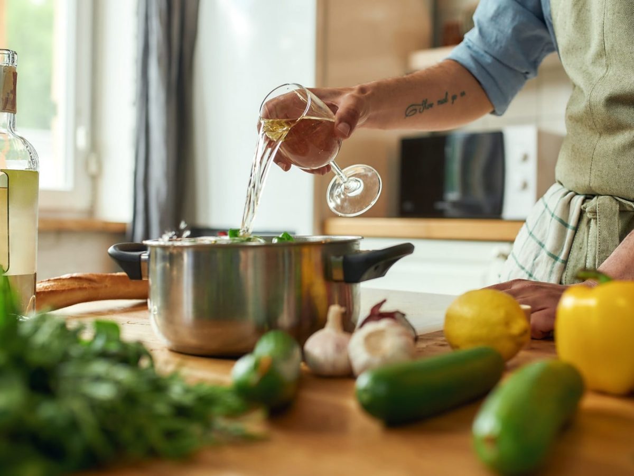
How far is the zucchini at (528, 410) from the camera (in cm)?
36.5
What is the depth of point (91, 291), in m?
1.034
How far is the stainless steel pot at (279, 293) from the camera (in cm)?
64.7
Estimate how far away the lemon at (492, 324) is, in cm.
63.2
